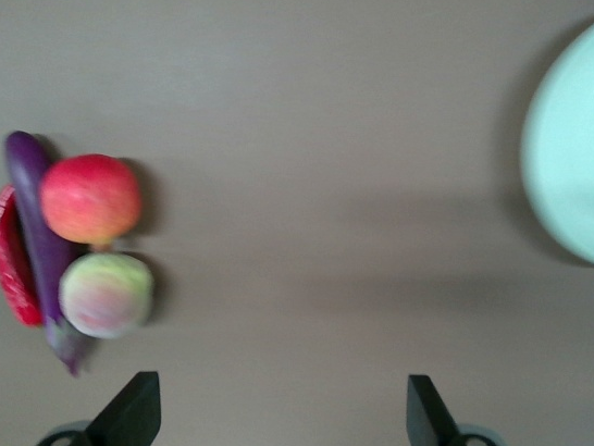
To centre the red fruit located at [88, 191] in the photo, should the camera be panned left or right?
left

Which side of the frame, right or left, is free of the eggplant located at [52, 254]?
right

